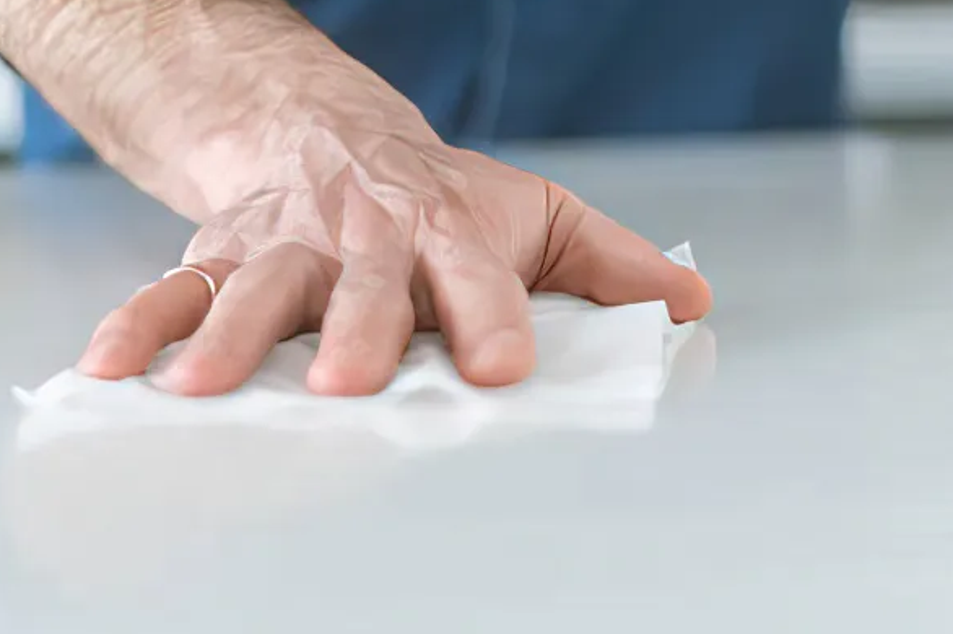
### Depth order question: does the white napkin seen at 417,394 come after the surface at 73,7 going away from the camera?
nope

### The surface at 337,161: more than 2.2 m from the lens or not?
nope

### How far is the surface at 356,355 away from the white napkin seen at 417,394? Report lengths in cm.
around 2.3 cm

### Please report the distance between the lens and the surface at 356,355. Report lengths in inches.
around 34.8 in

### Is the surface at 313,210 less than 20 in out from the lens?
nope

